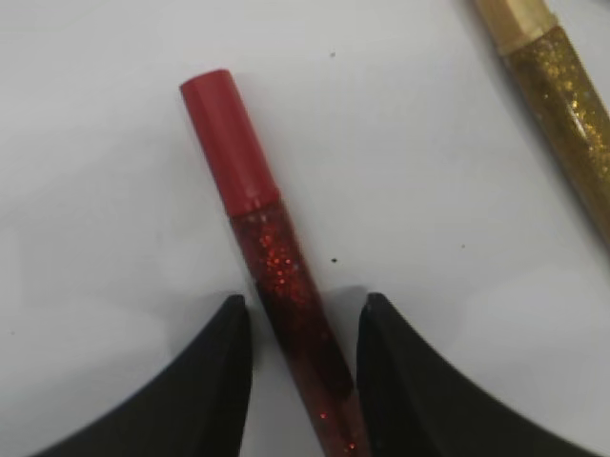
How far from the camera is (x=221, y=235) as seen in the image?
4.68 inches

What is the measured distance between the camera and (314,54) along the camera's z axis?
11.5cm

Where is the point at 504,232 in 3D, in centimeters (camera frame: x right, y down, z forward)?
(5.3, 0.6, 12.6)

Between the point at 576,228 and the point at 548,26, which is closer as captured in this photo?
the point at 548,26

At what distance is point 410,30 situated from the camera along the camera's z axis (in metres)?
0.117

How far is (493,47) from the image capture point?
119 mm

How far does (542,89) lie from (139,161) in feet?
0.322

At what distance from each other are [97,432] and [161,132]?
70mm

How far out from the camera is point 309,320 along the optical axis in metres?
0.111

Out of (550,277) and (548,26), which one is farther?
(550,277)

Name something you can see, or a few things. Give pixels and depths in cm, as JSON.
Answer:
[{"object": "red glitter glue pen", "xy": [262, 238], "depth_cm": 10.8}]

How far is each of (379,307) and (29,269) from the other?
3.36 inches

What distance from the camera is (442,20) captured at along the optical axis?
11.7cm

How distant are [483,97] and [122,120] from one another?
0.090 meters

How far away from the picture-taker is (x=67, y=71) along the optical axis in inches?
4.35

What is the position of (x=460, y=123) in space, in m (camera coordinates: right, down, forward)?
(0.040, -0.022, 0.121)

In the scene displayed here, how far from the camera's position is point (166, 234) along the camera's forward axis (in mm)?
117
